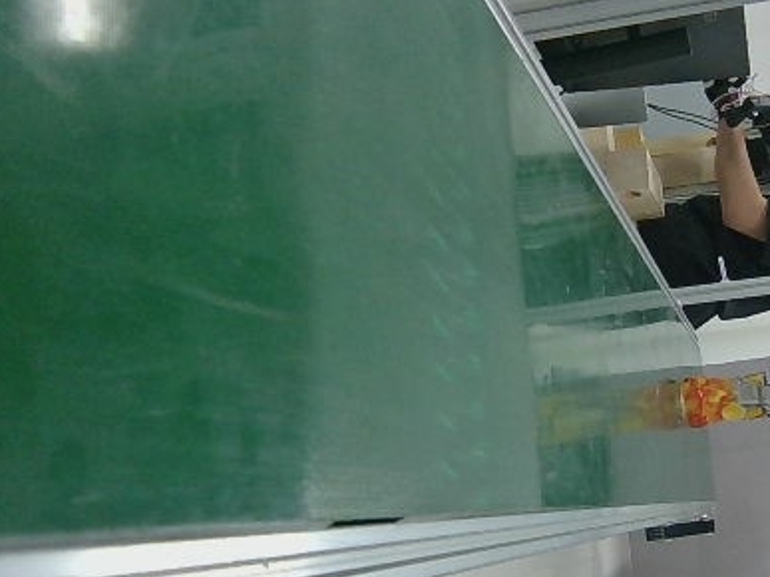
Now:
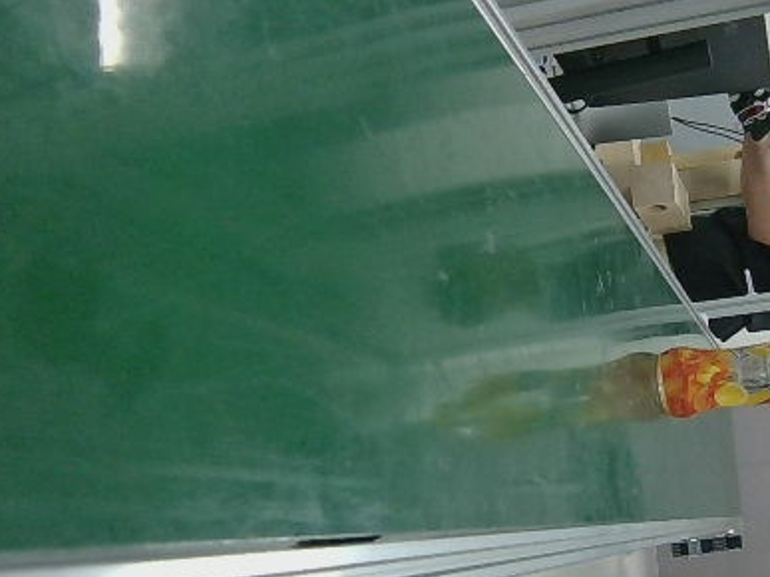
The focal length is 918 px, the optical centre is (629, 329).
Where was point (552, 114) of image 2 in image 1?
[545, 99]
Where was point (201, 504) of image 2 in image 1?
[252, 485]
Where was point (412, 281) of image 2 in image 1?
[429, 267]
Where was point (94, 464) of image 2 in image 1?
[160, 445]
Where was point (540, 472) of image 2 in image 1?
[540, 456]
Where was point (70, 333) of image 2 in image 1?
[137, 317]
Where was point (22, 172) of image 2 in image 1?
[93, 157]
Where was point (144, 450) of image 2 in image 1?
[202, 432]
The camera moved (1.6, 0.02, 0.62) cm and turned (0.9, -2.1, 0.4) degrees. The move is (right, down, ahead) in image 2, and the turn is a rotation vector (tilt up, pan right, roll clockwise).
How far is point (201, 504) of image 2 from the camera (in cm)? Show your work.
Same point in image 1: (252, 485)
Lens distortion: small
Corrected for the turn = (252, 485) rotated by (-0.9, 2.1, -0.4) degrees = (291, 500)
Parallax in x = 291 - 201 = 90 px
Pixels from centre = 291 - 629 = -338 px
Depth = (focal length * move right - pixels from centre * move ahead) / parallax = (918 * 1.6 - (-338) * 0.62) / 90 = (1468.8 - (-209.56)) / 90 = 1678.36 / 90 = 18.6 cm
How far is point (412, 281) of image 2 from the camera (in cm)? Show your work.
Same point in image 1: (429, 267)
Lens distortion: small
Corrected for the turn = (429, 267) rotated by (-0.9, 2.1, -0.4) degrees = (464, 283)
Parallax in x = 464 - 412 = 52 px
Pixels from centre = 464 - 629 = -165 px
Depth = (focal length * move right - pixels from centre * move ahead) / parallax = (918 * 1.6 - (-165) * 0.62) / 52 = (1468.8 - (-102.3)) / 52 = 1571.1 / 52 = 30.2 cm
